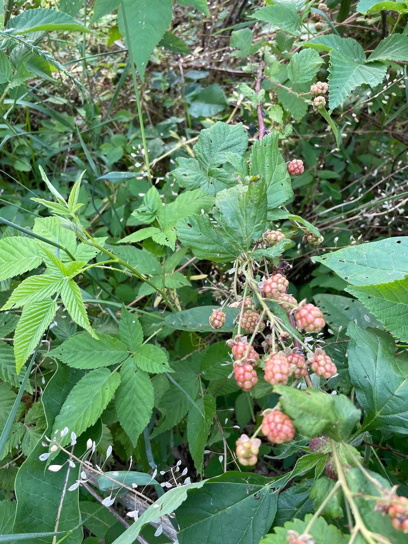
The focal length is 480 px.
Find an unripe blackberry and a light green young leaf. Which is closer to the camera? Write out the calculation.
Unripe blackberry: pixel (278, 427), depth ~ 21.7 cm
Light green young leaf: pixel (134, 400), depth ~ 35.7 cm
Depths: 21.7 < 35.7
Answer: unripe blackberry
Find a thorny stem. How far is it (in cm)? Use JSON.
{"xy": [259, 102], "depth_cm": 39.8}
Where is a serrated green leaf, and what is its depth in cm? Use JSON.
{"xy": [319, 412], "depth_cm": 22.2}
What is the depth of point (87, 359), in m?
0.37
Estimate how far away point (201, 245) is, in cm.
31.8
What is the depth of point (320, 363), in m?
0.23
